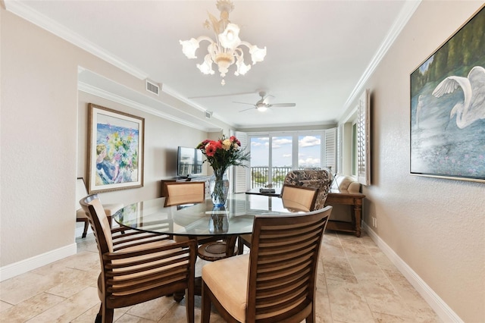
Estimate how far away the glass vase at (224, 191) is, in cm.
201.8
